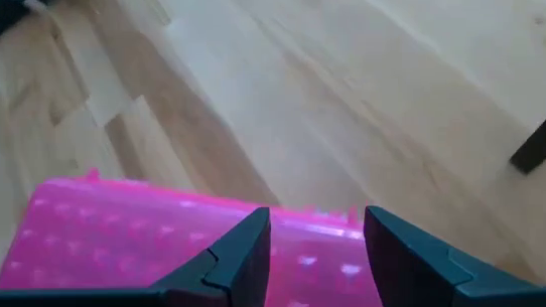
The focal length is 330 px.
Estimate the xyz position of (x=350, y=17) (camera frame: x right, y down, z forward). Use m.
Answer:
(0.055, -0.097, 0.234)

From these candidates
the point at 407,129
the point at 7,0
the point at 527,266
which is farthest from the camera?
the point at 7,0

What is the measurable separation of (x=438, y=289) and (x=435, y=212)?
12.5 centimetres

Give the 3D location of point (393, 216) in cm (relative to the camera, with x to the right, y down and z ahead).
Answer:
(3.5, 1.9, 9.4)

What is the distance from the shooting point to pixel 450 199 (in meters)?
0.171

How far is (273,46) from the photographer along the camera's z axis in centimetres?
24.8

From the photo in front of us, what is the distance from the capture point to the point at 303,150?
0.211 m

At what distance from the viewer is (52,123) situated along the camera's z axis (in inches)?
12.04

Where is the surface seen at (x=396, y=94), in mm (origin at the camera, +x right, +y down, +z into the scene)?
(78, -37, 203)

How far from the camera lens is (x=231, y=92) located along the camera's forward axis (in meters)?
0.247

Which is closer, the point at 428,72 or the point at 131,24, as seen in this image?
the point at 428,72

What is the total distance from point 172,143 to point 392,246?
0.202 meters

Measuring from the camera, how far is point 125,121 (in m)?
0.275

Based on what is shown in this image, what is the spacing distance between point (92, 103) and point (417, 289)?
30.7 cm

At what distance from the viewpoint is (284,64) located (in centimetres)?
23.9

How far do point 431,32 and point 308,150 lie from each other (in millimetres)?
110

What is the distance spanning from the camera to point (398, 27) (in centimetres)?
21.8

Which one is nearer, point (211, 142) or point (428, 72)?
point (428, 72)

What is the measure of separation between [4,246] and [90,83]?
0.153m

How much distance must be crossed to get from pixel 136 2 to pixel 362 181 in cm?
27.9

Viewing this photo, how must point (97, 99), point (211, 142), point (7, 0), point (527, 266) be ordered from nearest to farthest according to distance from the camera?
point (527, 266) < point (211, 142) < point (97, 99) < point (7, 0)

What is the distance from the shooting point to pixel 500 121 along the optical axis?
17.6 cm

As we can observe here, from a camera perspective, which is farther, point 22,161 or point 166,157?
point 22,161
